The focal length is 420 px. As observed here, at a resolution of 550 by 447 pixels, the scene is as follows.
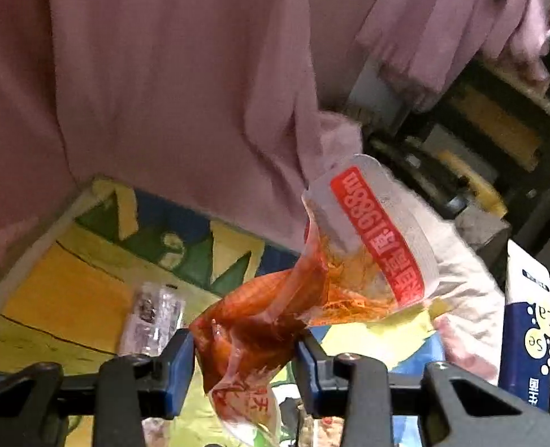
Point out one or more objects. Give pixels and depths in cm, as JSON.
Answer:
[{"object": "colourful tray", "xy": [60, 276], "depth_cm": 29.7}, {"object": "orange snack pouch", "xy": [269, 327], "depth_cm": 13.9}]

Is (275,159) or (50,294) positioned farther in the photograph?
(275,159)

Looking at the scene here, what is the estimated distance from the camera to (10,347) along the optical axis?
23.4 centimetres

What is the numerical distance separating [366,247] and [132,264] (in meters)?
0.246

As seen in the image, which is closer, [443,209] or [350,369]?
[350,369]

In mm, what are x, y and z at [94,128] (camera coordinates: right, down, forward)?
(-198, -107, 428)

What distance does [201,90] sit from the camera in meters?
0.456

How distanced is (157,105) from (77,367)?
305mm

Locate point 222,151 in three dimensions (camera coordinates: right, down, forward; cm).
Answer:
(-6.1, -8.4, 48.7)

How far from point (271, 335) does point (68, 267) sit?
0.771 feet

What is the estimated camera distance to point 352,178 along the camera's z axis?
155 millimetres

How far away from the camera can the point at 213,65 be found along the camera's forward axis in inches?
17.40

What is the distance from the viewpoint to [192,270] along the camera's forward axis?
1.187ft

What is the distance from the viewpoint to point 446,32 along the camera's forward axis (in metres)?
0.628

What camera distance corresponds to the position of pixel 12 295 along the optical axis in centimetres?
26.3

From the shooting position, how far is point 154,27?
400 millimetres

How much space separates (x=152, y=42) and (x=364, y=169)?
347 millimetres

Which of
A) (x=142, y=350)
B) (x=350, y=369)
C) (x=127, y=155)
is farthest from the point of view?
(x=127, y=155)
